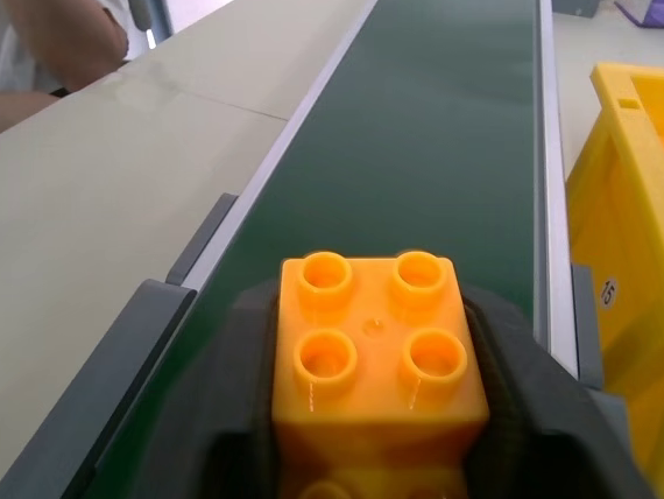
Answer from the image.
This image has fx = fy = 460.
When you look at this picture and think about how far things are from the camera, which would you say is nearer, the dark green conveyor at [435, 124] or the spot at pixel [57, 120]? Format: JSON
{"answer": "dark green conveyor at [435, 124]"}
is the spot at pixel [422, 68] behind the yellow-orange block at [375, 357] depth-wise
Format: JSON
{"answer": true}
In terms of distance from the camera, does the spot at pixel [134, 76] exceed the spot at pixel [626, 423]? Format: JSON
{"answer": true}
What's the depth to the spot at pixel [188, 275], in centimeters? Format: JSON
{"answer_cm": 11.4}
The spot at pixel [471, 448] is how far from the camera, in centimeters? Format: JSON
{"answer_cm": 7.2}
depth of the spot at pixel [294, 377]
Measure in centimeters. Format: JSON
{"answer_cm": 7.3}
